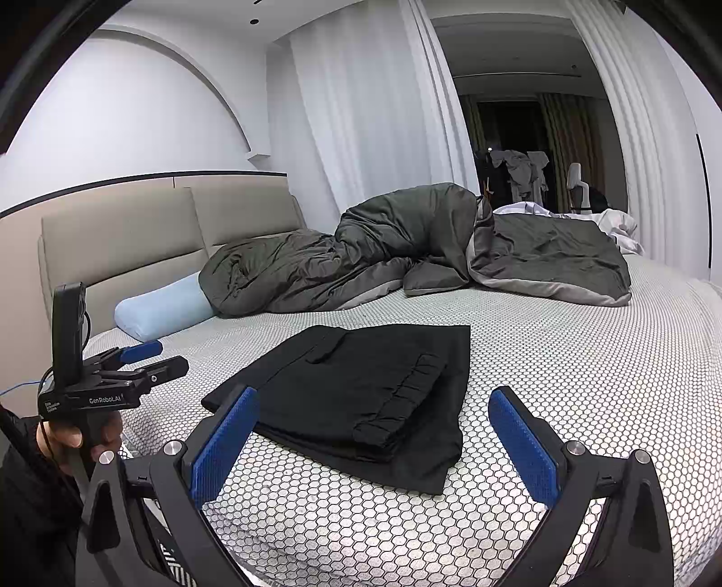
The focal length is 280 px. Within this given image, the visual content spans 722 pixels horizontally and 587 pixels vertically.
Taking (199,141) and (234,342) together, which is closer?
(234,342)

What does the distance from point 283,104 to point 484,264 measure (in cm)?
231.9

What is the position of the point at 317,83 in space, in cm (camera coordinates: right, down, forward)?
(-45.6, -189.3, 176.9)

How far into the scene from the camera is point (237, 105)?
163.9cm

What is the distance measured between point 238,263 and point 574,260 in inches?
43.40

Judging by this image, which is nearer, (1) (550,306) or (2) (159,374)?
(2) (159,374)

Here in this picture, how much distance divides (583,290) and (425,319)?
38.5 centimetres

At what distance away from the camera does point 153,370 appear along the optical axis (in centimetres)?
17.3

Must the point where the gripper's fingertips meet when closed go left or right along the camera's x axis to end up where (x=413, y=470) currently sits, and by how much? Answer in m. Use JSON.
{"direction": "right", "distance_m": 0.036}

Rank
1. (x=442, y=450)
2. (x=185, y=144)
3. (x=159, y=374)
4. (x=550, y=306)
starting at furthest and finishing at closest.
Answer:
(x=185, y=144), (x=550, y=306), (x=442, y=450), (x=159, y=374)

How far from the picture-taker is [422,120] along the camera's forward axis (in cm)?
173.7

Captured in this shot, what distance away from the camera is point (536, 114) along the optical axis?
124.99 inches

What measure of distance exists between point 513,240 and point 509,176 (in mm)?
3319

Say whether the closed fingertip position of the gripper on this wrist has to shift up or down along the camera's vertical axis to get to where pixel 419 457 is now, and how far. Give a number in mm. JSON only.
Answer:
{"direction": "down", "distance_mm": 101}

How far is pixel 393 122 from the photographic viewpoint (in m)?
1.804

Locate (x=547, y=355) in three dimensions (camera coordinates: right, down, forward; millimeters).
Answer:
(266, 74, 352)

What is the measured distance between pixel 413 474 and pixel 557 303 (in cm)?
54.3

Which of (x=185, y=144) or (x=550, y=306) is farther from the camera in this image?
(x=185, y=144)

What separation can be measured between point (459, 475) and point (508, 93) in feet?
16.615

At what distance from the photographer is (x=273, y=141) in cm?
205.1

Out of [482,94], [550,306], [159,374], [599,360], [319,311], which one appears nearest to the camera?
[159,374]

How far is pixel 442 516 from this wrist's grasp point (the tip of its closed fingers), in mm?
147

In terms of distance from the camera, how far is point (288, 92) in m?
1.864

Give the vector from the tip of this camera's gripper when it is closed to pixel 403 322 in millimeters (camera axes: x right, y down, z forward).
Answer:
(71, -1, 480)

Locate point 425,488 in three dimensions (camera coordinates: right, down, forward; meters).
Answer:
(0.046, 0.153, 0.193)

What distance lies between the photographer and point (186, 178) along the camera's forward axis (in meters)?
1.251

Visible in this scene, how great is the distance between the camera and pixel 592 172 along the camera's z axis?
2.836 m
